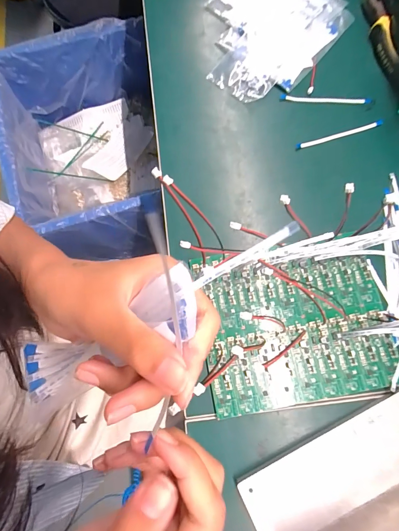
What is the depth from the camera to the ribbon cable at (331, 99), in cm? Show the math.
Opposite edges: (279, 98), (371, 102)
True span across the view ≈ 12.1 cm
Span in the image = sqrt((371 - 279)^2 + (102 - 98)^2) = 92 px
Focal length ≈ 300 px
Depth = focal length * true span / span in the image = 300 * 12.1 / 92 = 39.5 cm
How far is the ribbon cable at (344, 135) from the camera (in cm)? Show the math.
Opposite edges: (295, 148), (382, 123)
True span across the view ≈ 11.7 cm
Span in the image = sqrt((382 - 295)^2 + (148 - 123)^2) = 91 px
Depth = focal length * true span / span in the image = 300 * 11.7 / 91 = 38.6 cm
